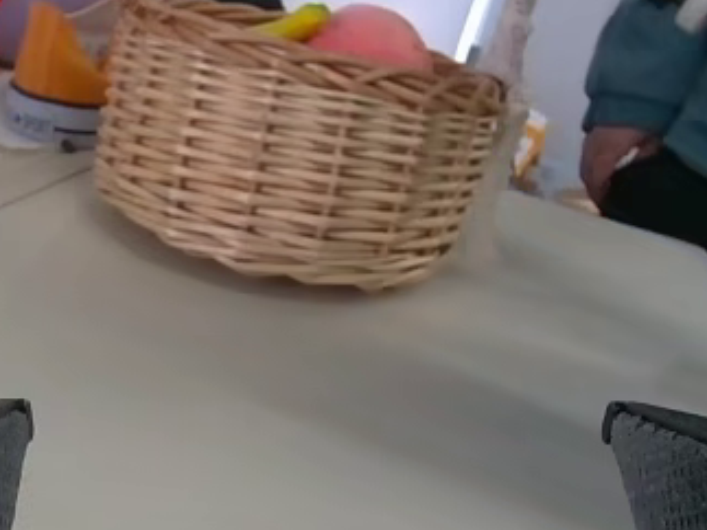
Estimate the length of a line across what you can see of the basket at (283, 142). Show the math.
Real size ≈ 18.5 cm
Edge pixels: (109, 75), (466, 213)
Size in pixels = √((466 - 109)² + (213 - 75)²) = 383 px
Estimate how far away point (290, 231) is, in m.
0.38
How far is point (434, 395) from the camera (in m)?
0.35
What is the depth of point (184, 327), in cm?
35.7
